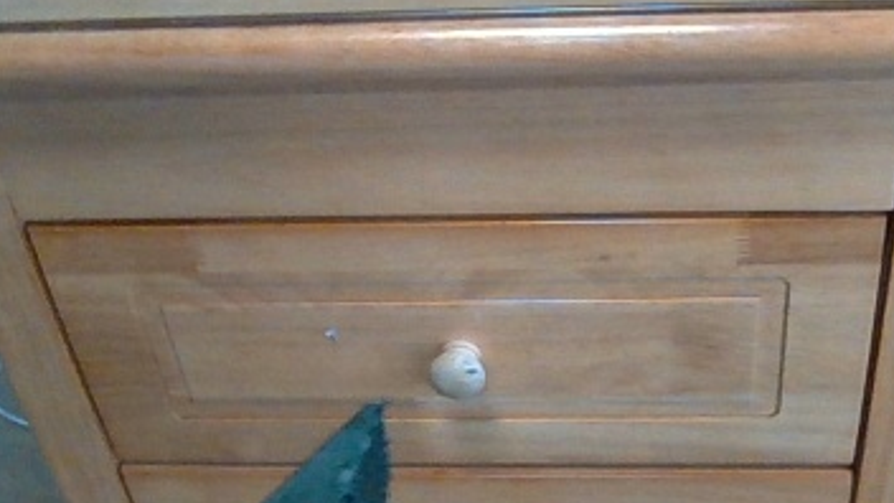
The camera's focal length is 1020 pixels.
Depth to the round pale knob near [455, 369], please. Roughly is fine. Use a full sentence. The z-distance from the camera to the round pale knob near [455, 369] is 44 cm.
Roughly how far is the drawer near [626, 341] from the round pale knob near [455, 369] in the actual scene? Roughly is fine. Use a full sentence. Measured point to point, the drawer near [626, 341] and the round pale knob near [455, 369] are 8 cm apart.
how long is the thing, the drawer near [626, 341]
Roughly is fine. Use a full sentence. Judging from the image, the drawer near [626, 341] is about 37 cm long.
